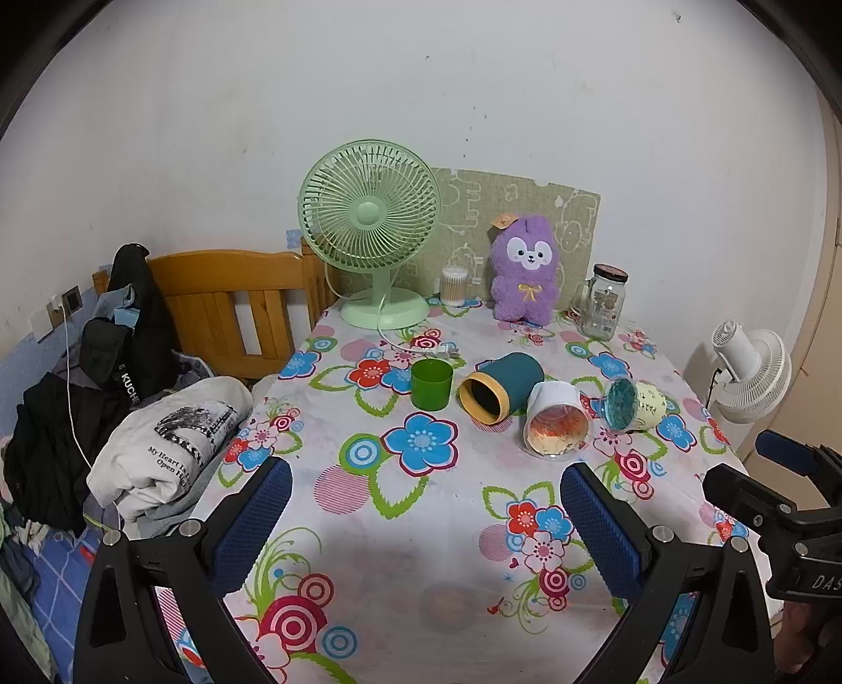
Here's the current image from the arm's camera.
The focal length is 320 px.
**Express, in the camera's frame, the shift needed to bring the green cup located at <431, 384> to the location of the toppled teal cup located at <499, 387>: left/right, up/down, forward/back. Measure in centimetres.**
7.7 centimeters right, 0.2 centimeters down, 2.2 centimeters back

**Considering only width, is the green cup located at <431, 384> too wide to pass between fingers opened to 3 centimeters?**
Yes

